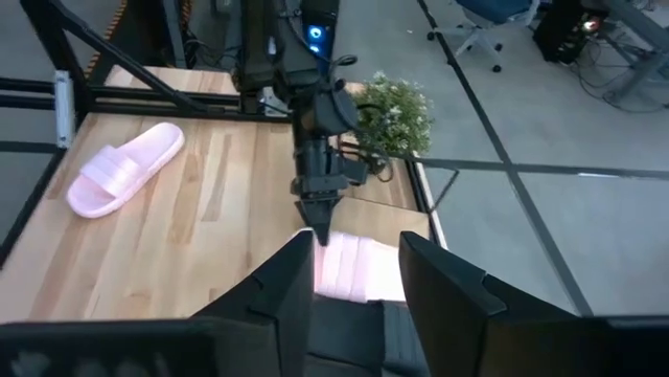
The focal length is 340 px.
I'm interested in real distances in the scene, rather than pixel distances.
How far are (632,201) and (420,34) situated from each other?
211.9cm

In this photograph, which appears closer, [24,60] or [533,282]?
[533,282]

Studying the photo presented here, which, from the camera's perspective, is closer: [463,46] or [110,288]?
[110,288]

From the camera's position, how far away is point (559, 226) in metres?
1.947

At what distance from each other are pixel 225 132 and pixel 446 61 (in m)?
2.644

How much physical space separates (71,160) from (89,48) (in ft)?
0.777

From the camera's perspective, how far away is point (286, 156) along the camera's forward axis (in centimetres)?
77.1

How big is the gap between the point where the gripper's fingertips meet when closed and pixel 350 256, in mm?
423

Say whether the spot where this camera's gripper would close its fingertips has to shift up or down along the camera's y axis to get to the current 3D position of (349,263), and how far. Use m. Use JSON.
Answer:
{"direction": "down", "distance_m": 0.099}

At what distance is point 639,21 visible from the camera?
2704 millimetres

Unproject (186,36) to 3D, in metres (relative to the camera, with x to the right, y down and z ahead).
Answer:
(-0.786, -0.808, 1.829)

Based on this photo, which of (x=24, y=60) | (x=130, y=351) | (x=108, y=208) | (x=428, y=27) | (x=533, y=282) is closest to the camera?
(x=130, y=351)

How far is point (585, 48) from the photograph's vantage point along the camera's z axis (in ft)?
10.635

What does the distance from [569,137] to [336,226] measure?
2.620 metres

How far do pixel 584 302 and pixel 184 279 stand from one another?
1.905 metres

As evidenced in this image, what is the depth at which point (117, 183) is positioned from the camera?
0.611 metres

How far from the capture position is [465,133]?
2343 millimetres

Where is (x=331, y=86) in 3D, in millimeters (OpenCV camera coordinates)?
(0, -131, 450)

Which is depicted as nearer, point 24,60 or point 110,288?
point 110,288

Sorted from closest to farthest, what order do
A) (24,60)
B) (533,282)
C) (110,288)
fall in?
(110,288), (533,282), (24,60)

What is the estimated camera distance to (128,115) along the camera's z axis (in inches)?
30.45

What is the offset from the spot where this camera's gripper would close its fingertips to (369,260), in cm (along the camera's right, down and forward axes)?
(4.7, 9.5, 41.4)

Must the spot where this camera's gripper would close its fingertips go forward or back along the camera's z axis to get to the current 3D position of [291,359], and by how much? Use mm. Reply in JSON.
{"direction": "back", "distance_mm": 36}

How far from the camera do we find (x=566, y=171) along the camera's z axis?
226.3 cm

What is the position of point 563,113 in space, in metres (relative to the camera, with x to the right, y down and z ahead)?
(1.857, -0.577, 2.700)

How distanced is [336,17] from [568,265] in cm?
189.2

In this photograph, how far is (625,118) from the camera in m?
2.782
